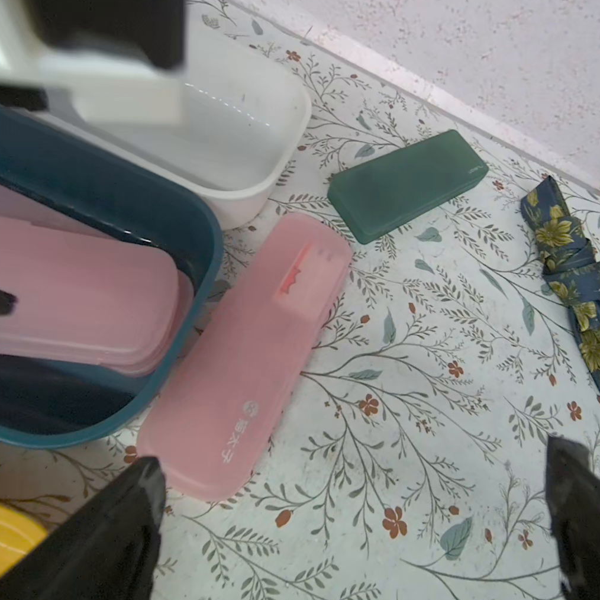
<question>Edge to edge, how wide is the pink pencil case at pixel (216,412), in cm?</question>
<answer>7.6</answer>
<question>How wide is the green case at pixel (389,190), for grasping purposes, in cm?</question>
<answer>7.4</answer>
